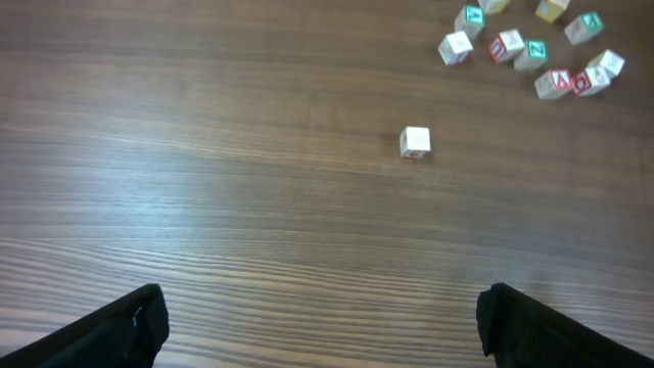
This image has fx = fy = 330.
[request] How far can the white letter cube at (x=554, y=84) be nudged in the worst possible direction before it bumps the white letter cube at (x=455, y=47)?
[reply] around 11 cm
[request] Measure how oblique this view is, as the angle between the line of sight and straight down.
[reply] around 16°
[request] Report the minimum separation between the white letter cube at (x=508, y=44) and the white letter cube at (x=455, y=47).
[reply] around 5 cm
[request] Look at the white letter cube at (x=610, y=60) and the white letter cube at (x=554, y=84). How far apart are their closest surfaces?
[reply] around 5 cm
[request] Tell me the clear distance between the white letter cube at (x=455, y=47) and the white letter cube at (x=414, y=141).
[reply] around 12 cm
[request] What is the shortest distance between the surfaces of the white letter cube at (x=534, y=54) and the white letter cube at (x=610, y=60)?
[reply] around 7 cm
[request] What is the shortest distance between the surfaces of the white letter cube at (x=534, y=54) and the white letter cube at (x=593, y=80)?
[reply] around 6 cm
